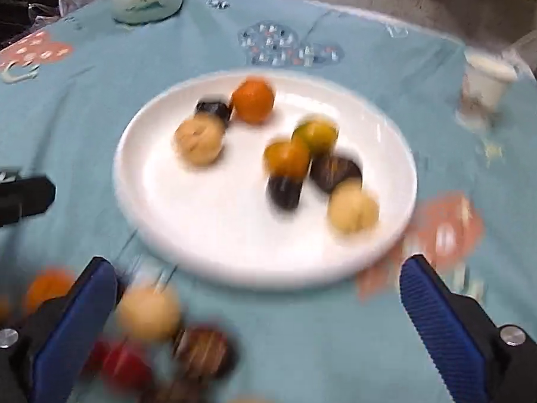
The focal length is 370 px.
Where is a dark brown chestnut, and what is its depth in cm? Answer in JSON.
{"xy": [329, 169], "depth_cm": 29.6}
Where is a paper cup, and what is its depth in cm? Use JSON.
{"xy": [489, 74], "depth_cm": 35.3}
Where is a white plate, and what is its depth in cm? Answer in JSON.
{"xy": [213, 222], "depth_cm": 27.9}
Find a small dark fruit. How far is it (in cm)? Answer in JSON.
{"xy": [283, 190], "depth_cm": 27.7}
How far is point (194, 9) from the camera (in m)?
0.62
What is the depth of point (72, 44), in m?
0.52
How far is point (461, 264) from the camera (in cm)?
25.3
